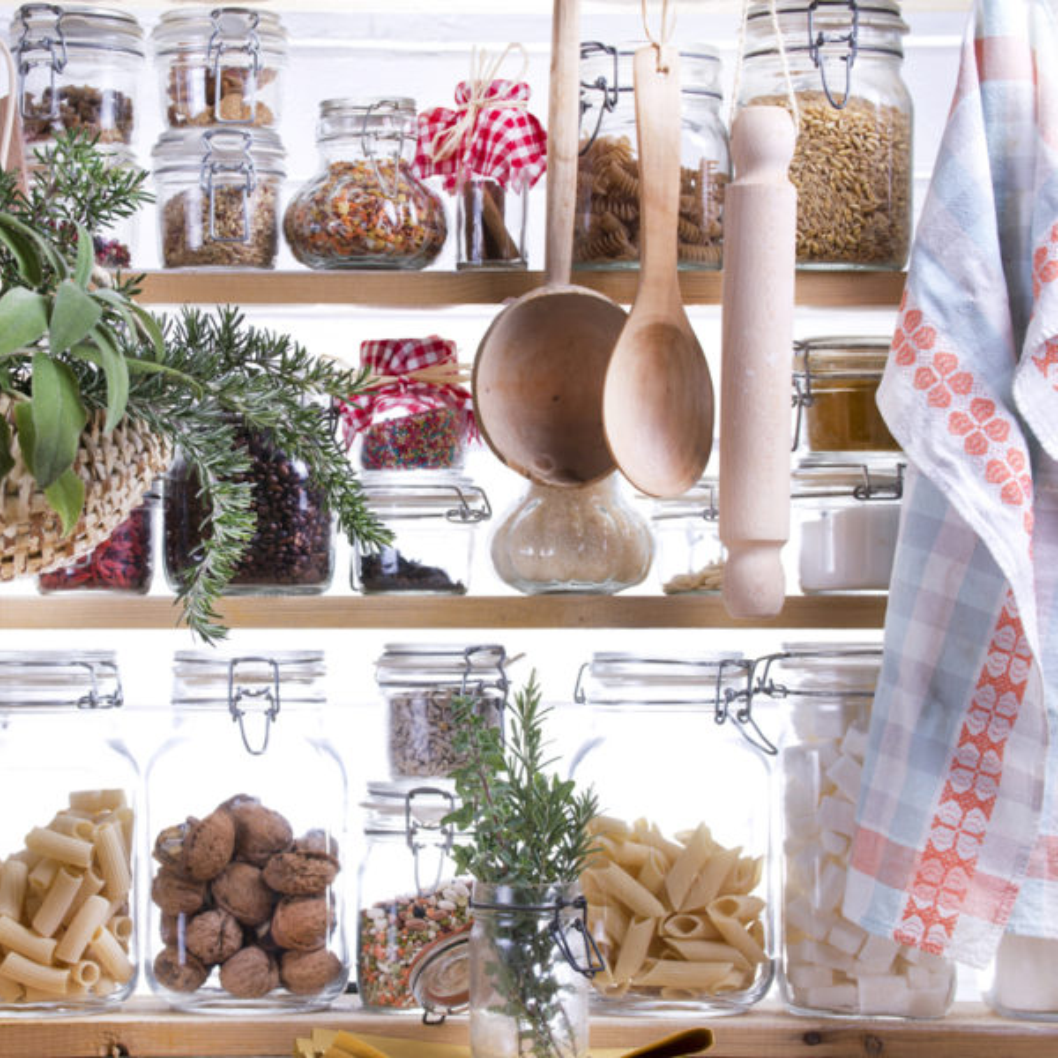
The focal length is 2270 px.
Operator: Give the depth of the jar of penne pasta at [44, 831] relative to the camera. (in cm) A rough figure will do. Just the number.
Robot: 127
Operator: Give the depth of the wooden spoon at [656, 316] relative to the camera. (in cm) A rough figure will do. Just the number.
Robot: 124
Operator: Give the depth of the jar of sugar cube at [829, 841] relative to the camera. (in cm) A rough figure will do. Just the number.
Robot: 130
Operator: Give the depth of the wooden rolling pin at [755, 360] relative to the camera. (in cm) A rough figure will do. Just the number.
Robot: 120
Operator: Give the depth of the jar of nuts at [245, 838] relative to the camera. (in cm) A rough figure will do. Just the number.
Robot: 129
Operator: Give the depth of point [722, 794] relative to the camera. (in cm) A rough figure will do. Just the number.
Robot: 131
